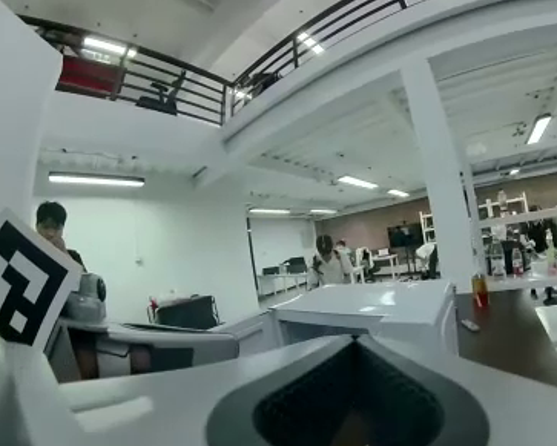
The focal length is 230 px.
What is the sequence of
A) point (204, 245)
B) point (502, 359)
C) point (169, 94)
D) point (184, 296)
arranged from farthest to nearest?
1. point (204, 245)
2. point (184, 296)
3. point (169, 94)
4. point (502, 359)

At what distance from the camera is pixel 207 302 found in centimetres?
321.3

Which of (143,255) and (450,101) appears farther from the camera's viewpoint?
(143,255)

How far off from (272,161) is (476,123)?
2931 millimetres

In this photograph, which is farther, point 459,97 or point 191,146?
point 191,146

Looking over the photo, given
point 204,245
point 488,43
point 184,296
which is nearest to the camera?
point 488,43

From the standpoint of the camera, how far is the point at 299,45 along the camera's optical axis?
2250mm

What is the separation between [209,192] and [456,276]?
150.76 inches

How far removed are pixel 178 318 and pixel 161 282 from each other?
0.695 metres

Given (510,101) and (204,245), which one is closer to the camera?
(510,101)

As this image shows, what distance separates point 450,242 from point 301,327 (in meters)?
1.044

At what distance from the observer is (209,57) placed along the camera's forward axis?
379.3 cm

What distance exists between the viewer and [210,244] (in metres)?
3.947

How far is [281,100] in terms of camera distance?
2.140 m

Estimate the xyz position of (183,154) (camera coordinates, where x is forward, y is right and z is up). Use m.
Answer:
(2.713, -1.112, 0.774)

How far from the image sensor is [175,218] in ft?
12.015

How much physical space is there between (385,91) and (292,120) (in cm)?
85.7

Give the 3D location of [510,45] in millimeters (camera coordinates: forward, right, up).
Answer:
(772, 1349, 1217)

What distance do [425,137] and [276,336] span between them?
1339 mm

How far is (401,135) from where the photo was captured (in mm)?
2752

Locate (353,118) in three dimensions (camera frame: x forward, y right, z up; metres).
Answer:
(2.412, 0.790, 1.201)

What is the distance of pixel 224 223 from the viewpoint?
4180mm

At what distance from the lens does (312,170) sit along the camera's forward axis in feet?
13.051
